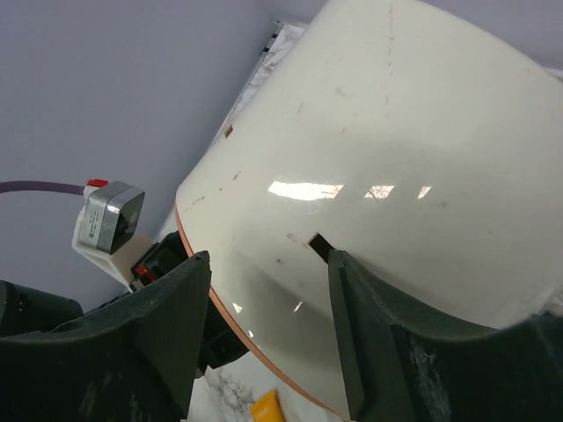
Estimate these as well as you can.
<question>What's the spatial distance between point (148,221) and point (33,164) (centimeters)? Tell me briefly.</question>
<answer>approx 22.7 centimetres</answer>
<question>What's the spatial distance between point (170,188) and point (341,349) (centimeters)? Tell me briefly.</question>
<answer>approx 64.7 centimetres</answer>
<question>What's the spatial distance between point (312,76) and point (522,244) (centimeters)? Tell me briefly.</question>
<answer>approx 12.2 centimetres</answer>
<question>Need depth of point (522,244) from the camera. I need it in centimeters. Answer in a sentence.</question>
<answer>It's roughly 14.2 centimetres from the lens.</answer>
